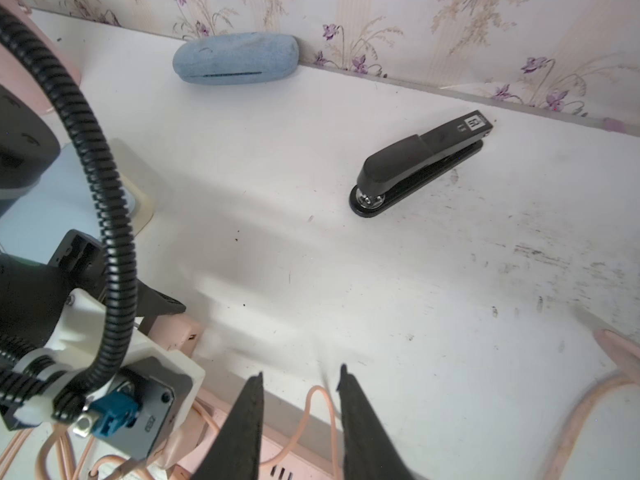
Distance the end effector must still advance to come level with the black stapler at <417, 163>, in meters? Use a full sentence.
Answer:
Only counting the approach direction, the black stapler at <417, 163> is forward of the fingertip plane by 0.178 m.
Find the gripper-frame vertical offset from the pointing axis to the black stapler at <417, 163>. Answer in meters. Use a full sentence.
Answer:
The up/down offset of the black stapler at <417, 163> from the tool axis, in gripper coordinates, is 0.031 m up.
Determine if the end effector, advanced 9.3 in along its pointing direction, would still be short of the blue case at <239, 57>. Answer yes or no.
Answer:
Yes
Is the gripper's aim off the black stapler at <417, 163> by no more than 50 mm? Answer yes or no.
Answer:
No
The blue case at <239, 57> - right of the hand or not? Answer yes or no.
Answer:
No
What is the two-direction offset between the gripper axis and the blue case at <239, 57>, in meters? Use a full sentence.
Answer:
The sideways and vertical offset from the gripper's axis to the blue case at <239, 57> is 0.075 m left and 0.116 m up.
